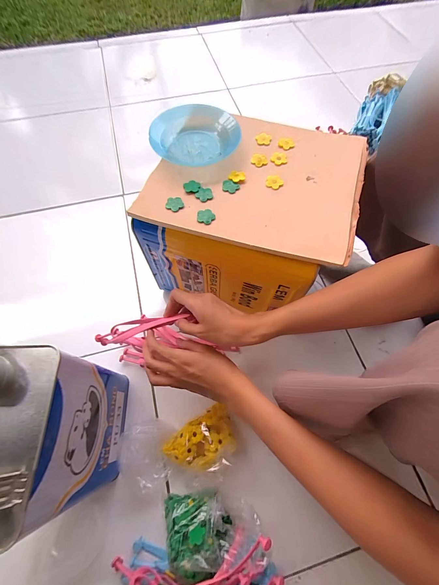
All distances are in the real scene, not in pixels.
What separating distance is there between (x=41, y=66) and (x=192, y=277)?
1254 mm

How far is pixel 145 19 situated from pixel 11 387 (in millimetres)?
2202

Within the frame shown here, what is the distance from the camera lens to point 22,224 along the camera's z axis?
2.089 feet

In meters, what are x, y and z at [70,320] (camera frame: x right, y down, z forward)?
(-0.434, 0.081, 0.764)

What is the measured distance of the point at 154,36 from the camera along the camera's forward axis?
0.970 meters

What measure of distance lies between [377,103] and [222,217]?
2.407ft

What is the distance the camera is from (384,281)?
0.883ft

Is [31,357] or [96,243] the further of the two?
[96,243]

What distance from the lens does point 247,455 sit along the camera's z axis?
1.470 feet

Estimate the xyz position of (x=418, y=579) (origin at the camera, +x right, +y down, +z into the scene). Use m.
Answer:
(0.141, 0.204, 0.185)

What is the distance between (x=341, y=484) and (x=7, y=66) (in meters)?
1.571

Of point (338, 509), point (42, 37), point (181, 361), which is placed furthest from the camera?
point (42, 37)

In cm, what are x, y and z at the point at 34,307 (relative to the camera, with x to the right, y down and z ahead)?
(-50.6, 4.0, 71.3)

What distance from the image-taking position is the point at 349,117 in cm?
96.8

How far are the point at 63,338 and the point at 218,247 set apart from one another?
640mm

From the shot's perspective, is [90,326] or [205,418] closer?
[205,418]

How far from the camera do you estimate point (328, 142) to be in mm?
388

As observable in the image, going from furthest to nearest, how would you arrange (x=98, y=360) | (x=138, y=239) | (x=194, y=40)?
(x=194, y=40) > (x=98, y=360) > (x=138, y=239)

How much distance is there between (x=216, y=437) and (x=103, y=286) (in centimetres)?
56.5

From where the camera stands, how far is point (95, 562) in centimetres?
37.0

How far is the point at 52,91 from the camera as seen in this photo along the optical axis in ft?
3.793

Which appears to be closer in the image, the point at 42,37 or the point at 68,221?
the point at 68,221

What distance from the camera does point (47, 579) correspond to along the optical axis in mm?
343
